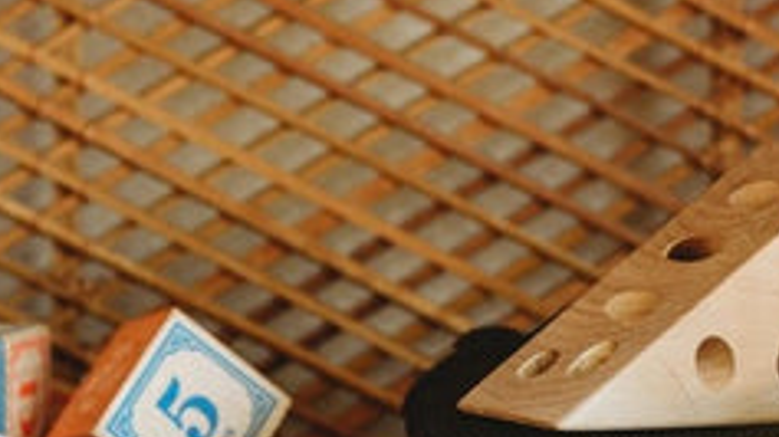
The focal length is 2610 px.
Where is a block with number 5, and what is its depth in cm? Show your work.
Position in the image: (165, 395)
Edge pixels: (60, 412), (274, 386)
Size in the image = sqrt((274 - 60)^2 + (412 - 386)^2) = 216 px
Physical size ≈ 5.6 cm
Depth = focal length * physical size / size in the image = 2610 * 5.6 / 216 = 67.7 cm
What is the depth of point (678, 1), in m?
0.774
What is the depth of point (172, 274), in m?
0.776
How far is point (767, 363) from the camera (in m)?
0.639
